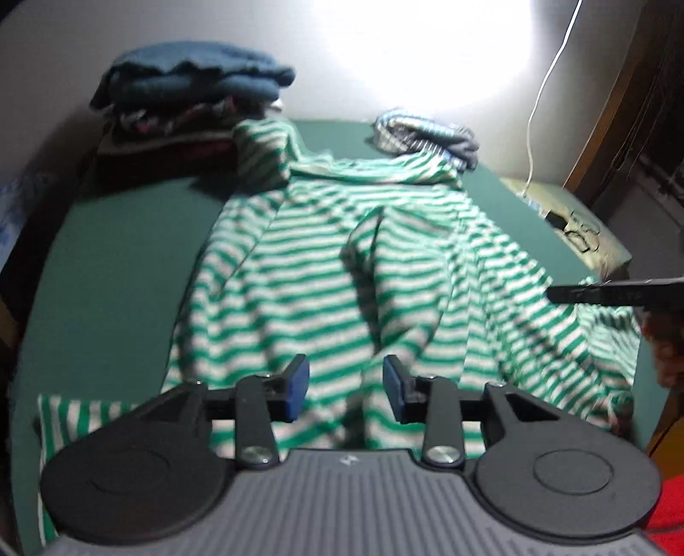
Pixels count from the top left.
Compute the norm of the vector from the point at (542,152) to the sweater at (342,265). Tell me briefly. I get 44.5 inches.
Along the viewing direction, how far away is the sweater at (342,265)? Tell me briefly. Approximately 12.4 inches.
How far is the point at (322,99) from me, looking through this camera? Tell me briefly. 23.3 inches or so.
